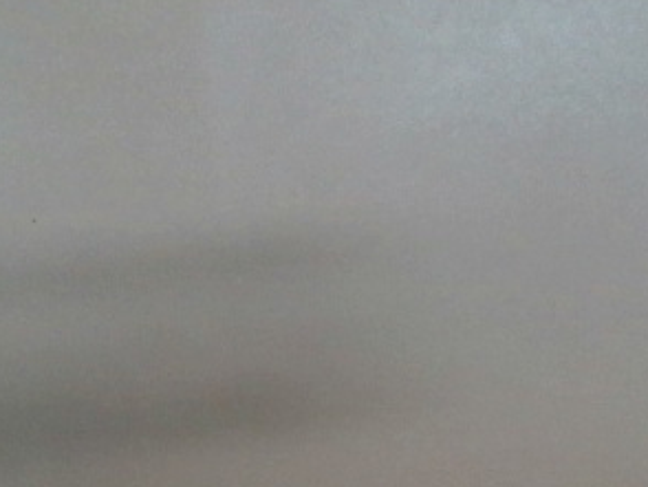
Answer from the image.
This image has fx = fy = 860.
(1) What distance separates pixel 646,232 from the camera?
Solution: About 578 mm.
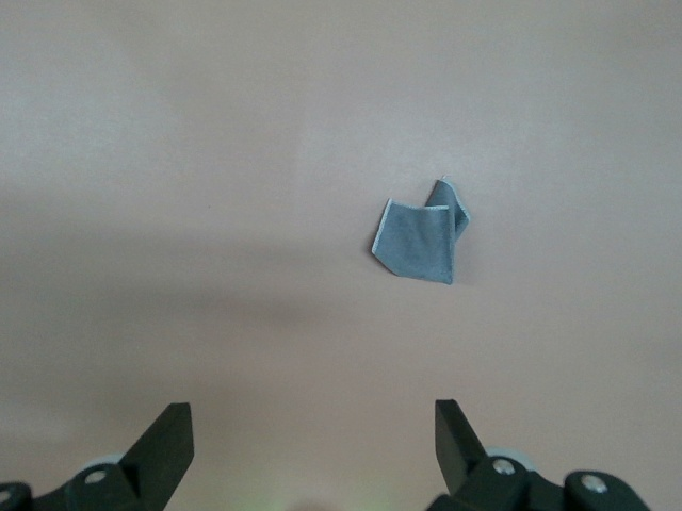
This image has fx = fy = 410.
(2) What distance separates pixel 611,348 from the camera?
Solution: About 651 mm.
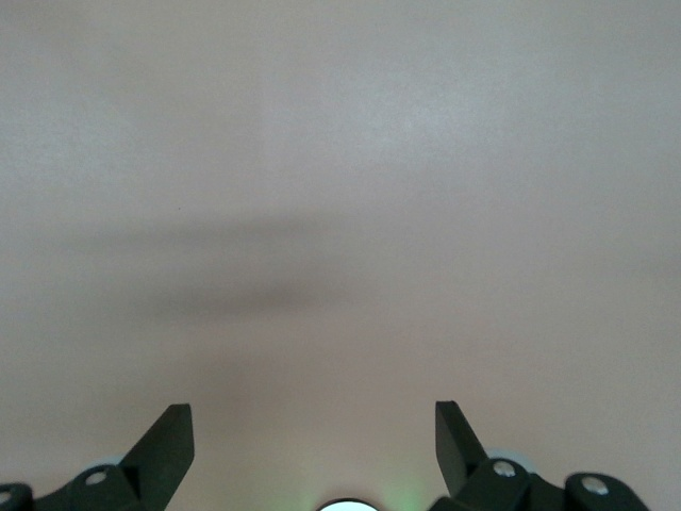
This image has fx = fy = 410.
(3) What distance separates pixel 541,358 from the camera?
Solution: About 643 mm.
